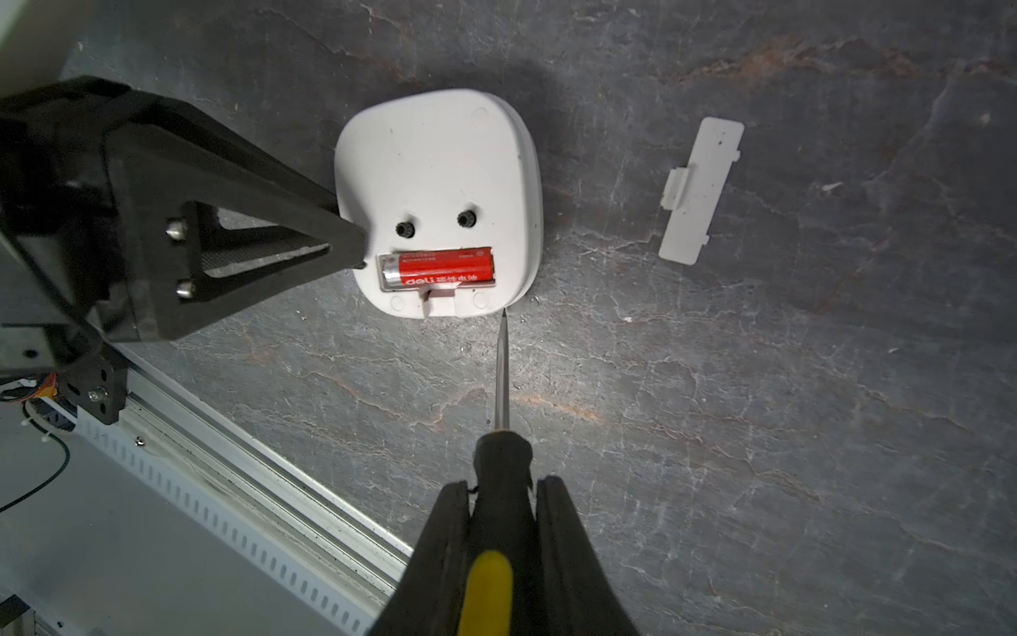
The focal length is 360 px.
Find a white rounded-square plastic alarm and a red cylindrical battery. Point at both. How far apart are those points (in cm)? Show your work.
White rounded-square plastic alarm: pixel (436, 155), depth ≈ 15.0 cm
Red cylindrical battery: pixel (411, 270), depth ≈ 16.5 cm
Offset across the image ≈ 4.6 cm
Depth offset = 16.5 - 15.0 = 1.5 cm
Total distance = √(offset across the image² + depth offset²) = √(4.6² + 1.5²) = 4.8 cm
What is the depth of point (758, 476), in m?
0.190
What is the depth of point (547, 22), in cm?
16.0
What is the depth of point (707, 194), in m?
0.160
